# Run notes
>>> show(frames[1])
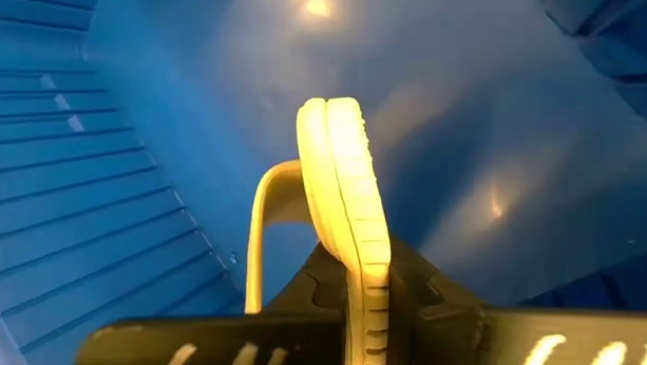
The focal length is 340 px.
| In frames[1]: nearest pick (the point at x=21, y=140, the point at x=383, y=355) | The point at x=383, y=355. |
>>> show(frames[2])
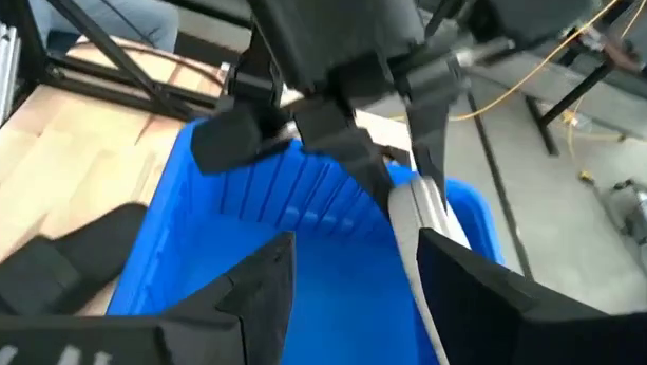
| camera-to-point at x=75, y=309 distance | 42.5 cm. |
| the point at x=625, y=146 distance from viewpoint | 338.7 cm. |
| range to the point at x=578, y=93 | 277.3 cm. |
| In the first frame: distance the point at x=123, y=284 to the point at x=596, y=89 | 41.1 cm. |
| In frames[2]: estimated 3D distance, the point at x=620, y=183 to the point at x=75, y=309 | 371.6 cm. |
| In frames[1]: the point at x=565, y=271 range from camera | 23.9 cm. |
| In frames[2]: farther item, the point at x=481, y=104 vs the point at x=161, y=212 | The point at x=481, y=104. |
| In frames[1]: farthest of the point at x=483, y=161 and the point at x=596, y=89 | The point at x=483, y=161. |
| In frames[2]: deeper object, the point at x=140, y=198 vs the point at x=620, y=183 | The point at x=620, y=183. |
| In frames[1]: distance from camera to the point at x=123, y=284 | 33.1 cm. |
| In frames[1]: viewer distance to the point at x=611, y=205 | 21.6 cm. |
